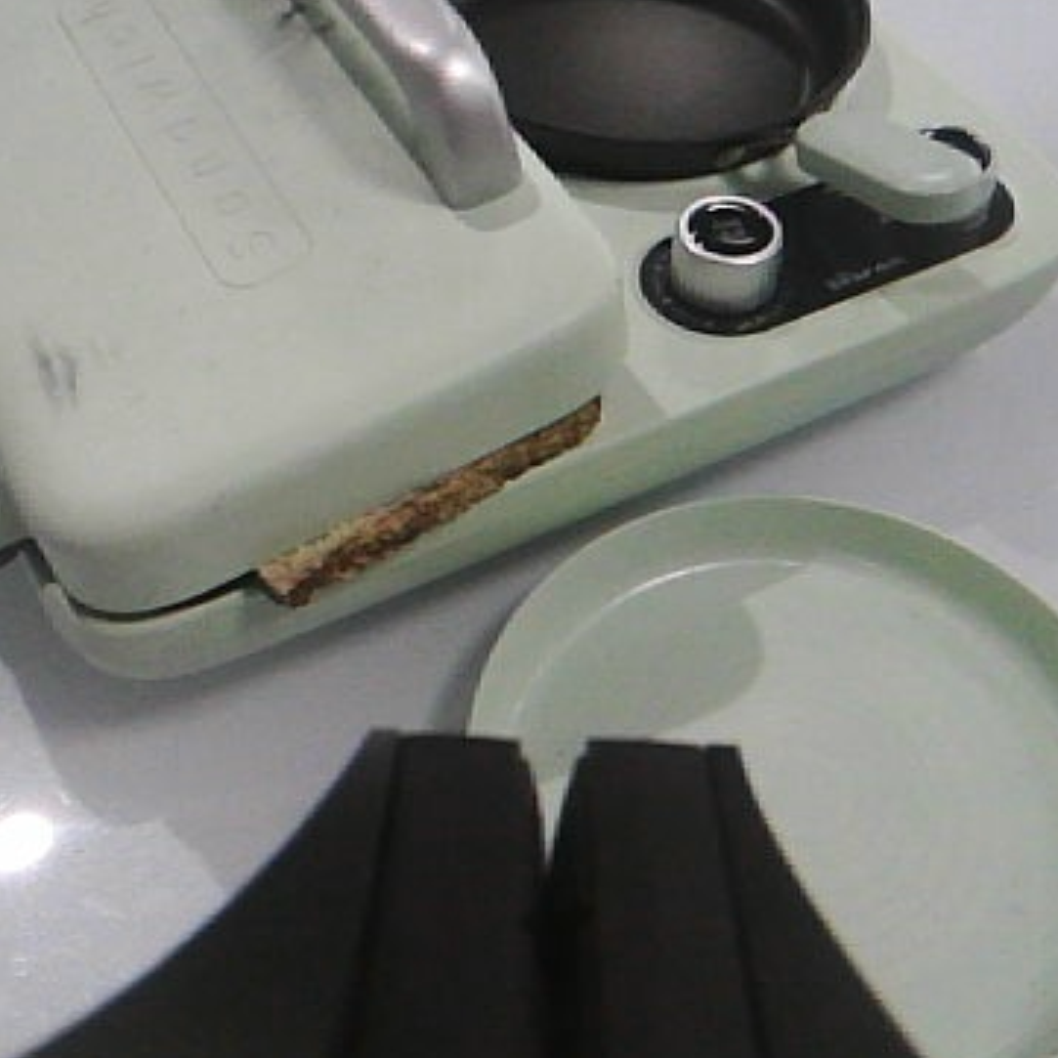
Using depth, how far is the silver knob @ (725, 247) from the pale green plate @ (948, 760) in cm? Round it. 16 centimetres
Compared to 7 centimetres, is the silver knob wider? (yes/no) no
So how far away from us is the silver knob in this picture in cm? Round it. 43 centimetres
